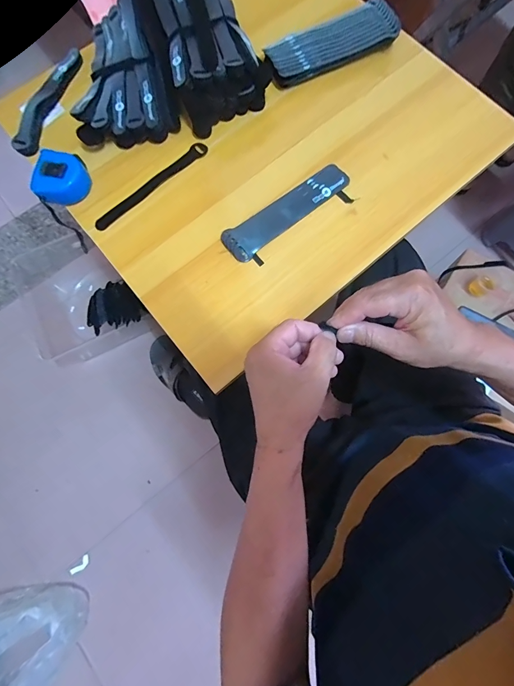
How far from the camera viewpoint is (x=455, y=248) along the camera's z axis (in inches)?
38.02

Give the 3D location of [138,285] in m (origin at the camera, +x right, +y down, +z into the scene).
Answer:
(-0.158, -0.078, 0.474)

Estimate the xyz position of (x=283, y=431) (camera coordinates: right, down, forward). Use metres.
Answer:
(0.024, 0.074, 0.285)

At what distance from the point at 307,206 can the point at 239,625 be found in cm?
47.8

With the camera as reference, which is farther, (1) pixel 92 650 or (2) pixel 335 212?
(1) pixel 92 650

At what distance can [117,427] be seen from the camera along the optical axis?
0.934m

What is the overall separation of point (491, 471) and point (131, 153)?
0.613m

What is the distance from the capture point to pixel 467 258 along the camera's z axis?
71.5cm

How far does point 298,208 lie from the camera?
0.482 meters

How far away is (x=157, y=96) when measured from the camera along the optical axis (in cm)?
49.9

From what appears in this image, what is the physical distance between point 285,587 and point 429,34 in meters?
1.145

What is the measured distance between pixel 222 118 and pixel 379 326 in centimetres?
42.5

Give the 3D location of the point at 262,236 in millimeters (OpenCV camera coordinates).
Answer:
(11, -150, 477)

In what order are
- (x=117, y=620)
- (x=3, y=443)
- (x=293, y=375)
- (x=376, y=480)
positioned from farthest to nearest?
1. (x=3, y=443)
2. (x=117, y=620)
3. (x=376, y=480)
4. (x=293, y=375)

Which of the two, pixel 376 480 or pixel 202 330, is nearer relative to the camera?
pixel 376 480

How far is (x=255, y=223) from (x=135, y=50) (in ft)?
1.006

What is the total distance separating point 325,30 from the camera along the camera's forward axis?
502 millimetres

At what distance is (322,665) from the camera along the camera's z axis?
0.880 ft

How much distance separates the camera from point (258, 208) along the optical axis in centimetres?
48.4

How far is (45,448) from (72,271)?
502mm

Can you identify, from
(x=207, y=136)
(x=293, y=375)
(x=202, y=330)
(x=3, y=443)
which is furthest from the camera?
(x=3, y=443)

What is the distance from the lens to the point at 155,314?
46.4 cm

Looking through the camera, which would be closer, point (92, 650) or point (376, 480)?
point (376, 480)
